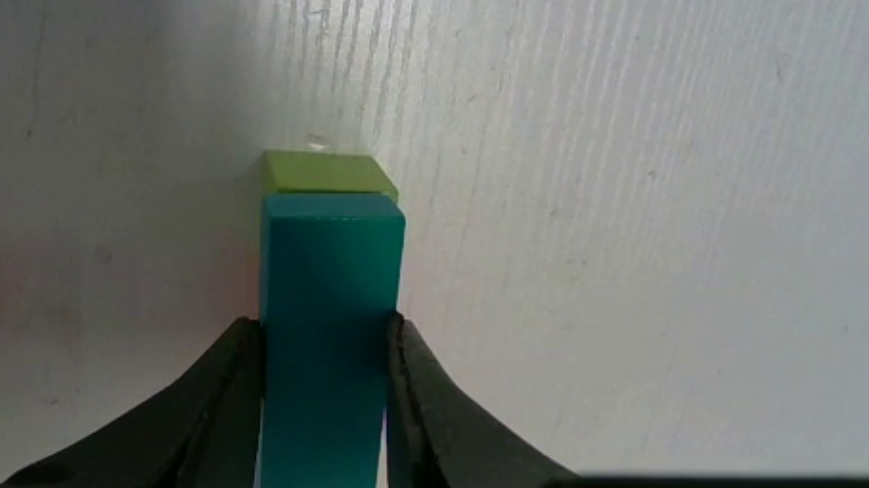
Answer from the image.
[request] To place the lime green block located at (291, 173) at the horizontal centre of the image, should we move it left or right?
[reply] right
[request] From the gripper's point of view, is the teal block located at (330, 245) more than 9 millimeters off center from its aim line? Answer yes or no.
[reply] Yes
